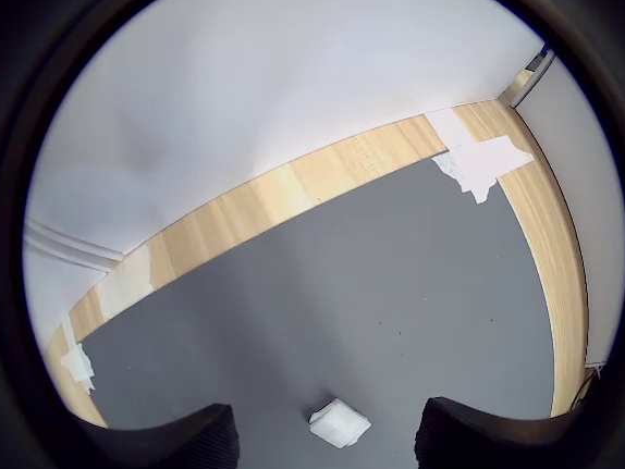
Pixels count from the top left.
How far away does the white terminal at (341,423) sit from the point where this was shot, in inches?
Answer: 5.2
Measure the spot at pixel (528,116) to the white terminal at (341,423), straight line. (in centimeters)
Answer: 30.0
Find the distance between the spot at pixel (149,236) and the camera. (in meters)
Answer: 0.163
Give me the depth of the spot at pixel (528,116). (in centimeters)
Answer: 18.9
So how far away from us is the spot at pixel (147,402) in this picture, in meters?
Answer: 0.137
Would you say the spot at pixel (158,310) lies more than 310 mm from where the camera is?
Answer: nope
